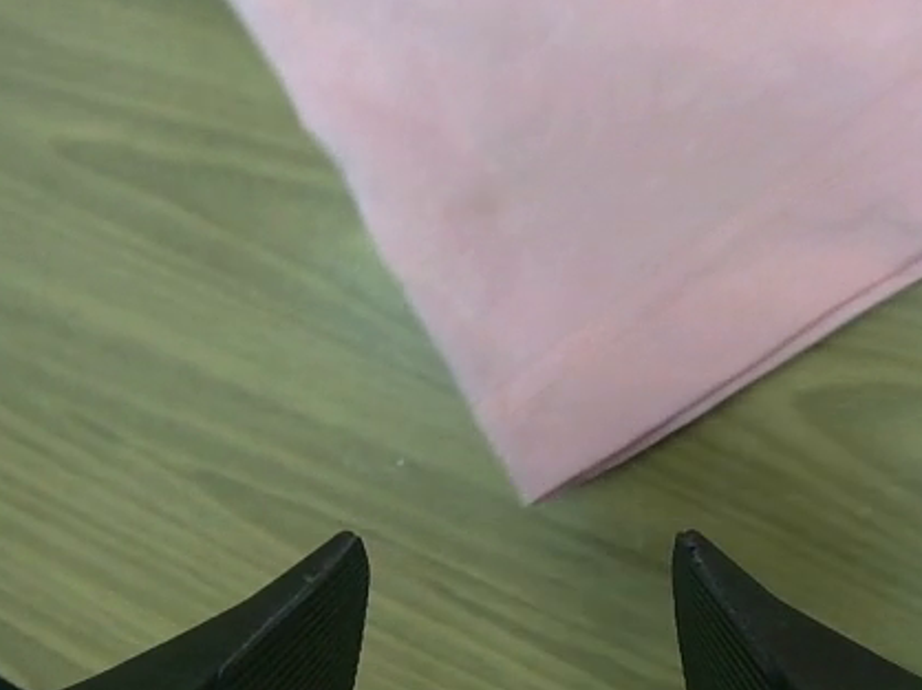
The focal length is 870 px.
Q1. How much left-right adjustment before the fingers are lined up with the pink cloth @ (645, 139)? [millimetres] Count left as positive.
A1. -24

Q2. Forward distance along the gripper's axis, fingertips to the pink cloth @ (645, 139)? [millimetres]
A2. 63

